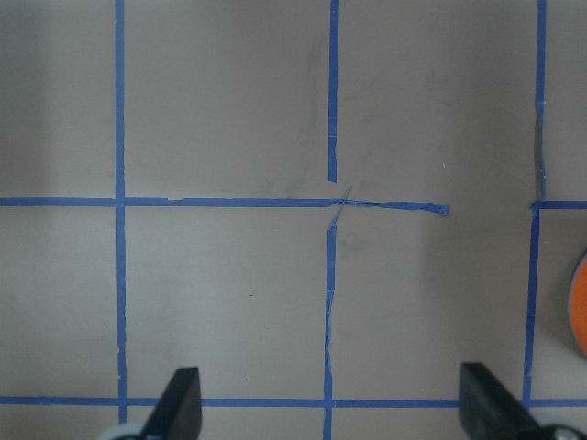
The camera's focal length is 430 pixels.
Tell me how far into the scene the surface at (359, 86) sits, measured from the camera.
Answer: about 48.4 cm
The surface at (570, 177) is how far from the camera?
Answer: about 49.1 cm
What's the z-distance of the surface at (284, 371) from the camera?
Answer: about 50.2 cm
Along the viewing direction, how far away is the surface at (37, 389)?
Answer: about 50.2 cm
how far away is the surface at (162, 76) from the camera in this shot
Answer: about 48.2 cm
Could you tell me how far apart the surface at (503, 121) and the surface at (162, 76) really are?
Answer: about 39.2 cm
How far off is the surface at (503, 121) from whoever took this picture?
Answer: about 48.7 cm
